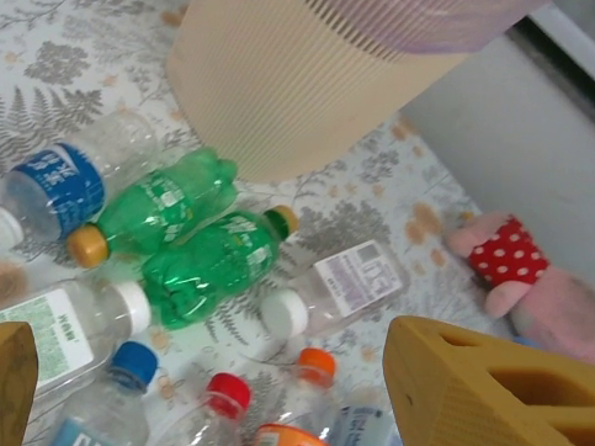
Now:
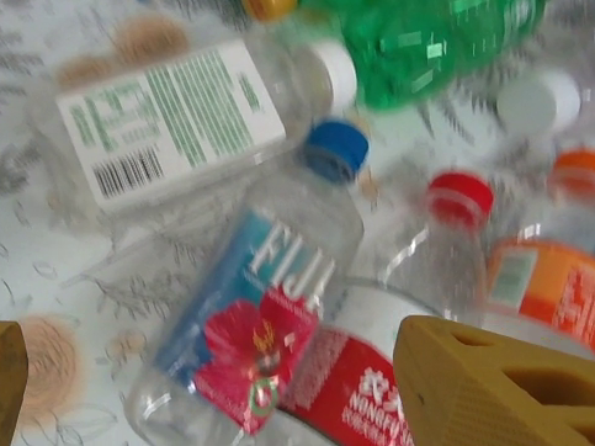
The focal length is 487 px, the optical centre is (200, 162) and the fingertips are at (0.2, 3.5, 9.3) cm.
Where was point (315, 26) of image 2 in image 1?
[125, 264]
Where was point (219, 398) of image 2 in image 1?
out of view
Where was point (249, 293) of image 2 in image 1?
out of view
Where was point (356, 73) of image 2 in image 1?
[150, 303]
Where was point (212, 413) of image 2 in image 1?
out of view
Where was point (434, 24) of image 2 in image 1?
[200, 266]
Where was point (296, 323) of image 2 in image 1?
out of view
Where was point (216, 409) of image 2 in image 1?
out of view
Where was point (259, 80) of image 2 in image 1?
[75, 317]
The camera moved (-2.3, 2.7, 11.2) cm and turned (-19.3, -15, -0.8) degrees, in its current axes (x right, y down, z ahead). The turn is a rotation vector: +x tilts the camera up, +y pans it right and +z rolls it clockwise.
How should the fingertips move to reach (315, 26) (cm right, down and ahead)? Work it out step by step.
Match in image 1: (125, 264)
Lens distortion: small
Without the rotation = (125, 264) rotated by (19.3, 15, 0.8) degrees = (254, 97)
Parallax in y = 97 - 26 = 71 px
Pixels from centre = 97 - 162 = -65 px
Depth = (focal length × move down - pixels from centre × move ahead) / parallax = (487 × 2.7 - (-65) × 11.2) / 71 = (1314.9 - (-728)) / 71 = 2042.9 / 71 = 28.8 cm
Right of the camera = (x - centre x) × depth / focal length = (315 - 200) × 28.8 / 487 = 6.8 cm
Down from the camera = (y - centre y) × depth / focal length = (26 - 162) × 28.8 / 487 = -8.0 cm
From the fingertips = (right, down, depth) - fingertips = (6.8, -8.0, 28.8) - (0.2, 3.5, 9.3) = (6.6, -11.5, 19.5) cm
Would the fingertips close on that exact spot? no
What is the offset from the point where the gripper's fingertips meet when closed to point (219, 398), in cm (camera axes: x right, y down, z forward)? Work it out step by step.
Match in image 1: out of view, so can't triangulate
Depth by eye ≈ 17.6 cm
Right of the camera = (x - centre x) × depth / focal length = (219 - 200) × 17.6 / 487 = 0.7 cm
Down from the camera = (y - centre y) × depth / focal length = (398 - 162) × 17.6 / 487 = 8.5 cm
From the fingertips = (right, down, depth) - fingertips = (0.7, 8.5, 17.6) - (0.2, 3.5, 9.3) = (0.5, 5.0, 8.3) cm
Would the fingertips close on that exact spot? no
